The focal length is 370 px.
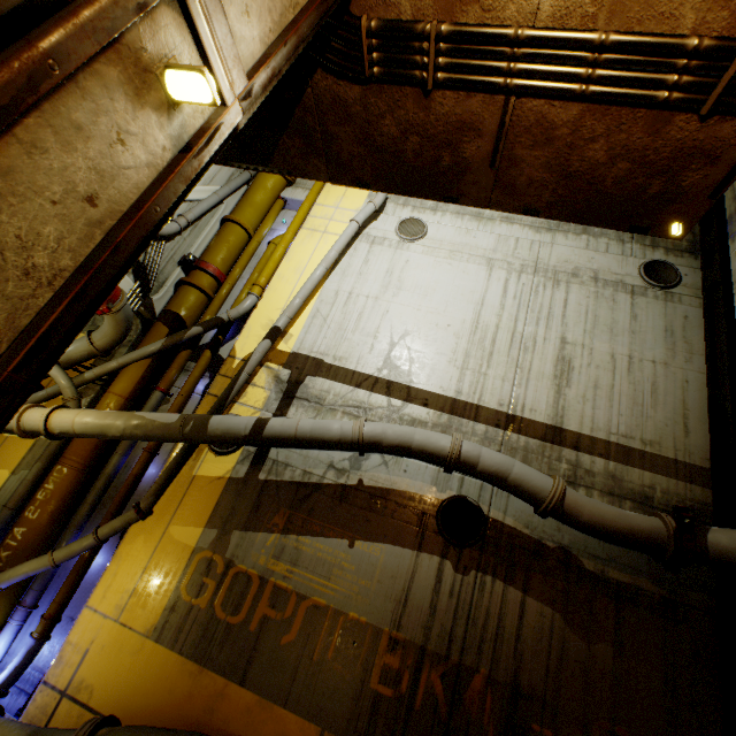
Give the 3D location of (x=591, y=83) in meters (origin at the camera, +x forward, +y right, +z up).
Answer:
(2.97, 1.81, 2.30)

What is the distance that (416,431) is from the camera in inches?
229

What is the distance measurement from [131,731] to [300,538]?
9.75 ft

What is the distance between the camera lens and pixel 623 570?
576cm

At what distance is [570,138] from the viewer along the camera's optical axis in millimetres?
3365

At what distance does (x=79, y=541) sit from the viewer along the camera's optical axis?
20.6ft

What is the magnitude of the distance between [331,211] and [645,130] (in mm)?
7959

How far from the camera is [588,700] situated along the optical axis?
511 cm

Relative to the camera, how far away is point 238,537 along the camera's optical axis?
254 inches

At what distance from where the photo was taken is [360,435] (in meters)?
5.77

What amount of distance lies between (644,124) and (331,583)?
693cm

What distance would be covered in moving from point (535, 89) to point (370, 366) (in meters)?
5.38

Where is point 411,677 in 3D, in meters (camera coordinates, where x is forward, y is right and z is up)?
(5.38, 0.63, -4.53)

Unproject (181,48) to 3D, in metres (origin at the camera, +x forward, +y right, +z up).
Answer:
(1.46, -0.74, 1.27)

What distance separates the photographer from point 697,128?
3.00 meters

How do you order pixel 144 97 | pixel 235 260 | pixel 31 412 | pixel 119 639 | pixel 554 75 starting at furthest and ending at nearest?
pixel 235 260 → pixel 31 412 → pixel 119 639 → pixel 554 75 → pixel 144 97

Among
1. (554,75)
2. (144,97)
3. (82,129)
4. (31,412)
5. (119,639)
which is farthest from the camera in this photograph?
(31,412)

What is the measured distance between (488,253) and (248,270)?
6171mm

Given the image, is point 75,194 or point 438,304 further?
point 438,304

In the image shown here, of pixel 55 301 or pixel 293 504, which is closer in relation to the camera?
pixel 55 301

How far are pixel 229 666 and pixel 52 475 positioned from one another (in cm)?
481

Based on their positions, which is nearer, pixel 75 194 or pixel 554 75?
pixel 75 194

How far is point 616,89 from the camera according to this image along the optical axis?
2.92 metres
